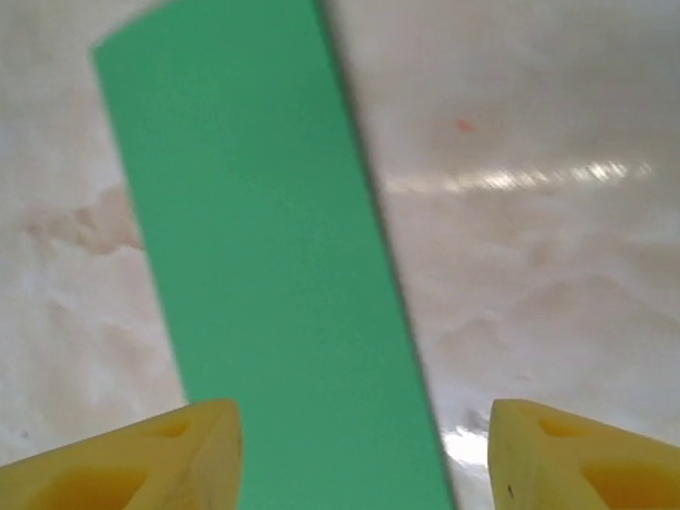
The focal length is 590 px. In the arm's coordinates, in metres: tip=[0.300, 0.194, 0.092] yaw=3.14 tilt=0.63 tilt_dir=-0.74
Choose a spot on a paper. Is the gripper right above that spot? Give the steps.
Paper: at (265, 273)
Where the gripper would land: (504, 316)
Offset right in the image ≈ -0.083 m
Offset up in the image ≈ 0.006 m
Image right, in the arm's axes = (cos(yaw), sin(yaw)) = (cos(3.14), sin(3.14)) = (-1.000, 0.002)
Image up, in the arm's axes = (-sin(yaw), cos(yaw)) = (-0.002, -1.000)
Move = offset right × image right + offset up × image up = -0.083 × (-1.000, 0.002) + 0.006 × (-0.002, -1.000) = (0.083, -0.006) m
Goal = tip + move = (0.300, 0.194) + (0.083, -0.006) = (0.383, 0.188) m
Length of the move = √(0.083² + (-0.006)²) = 0.083 m
Lined up (within 0.02 m)? 0.083 ≥ 0.02, so no
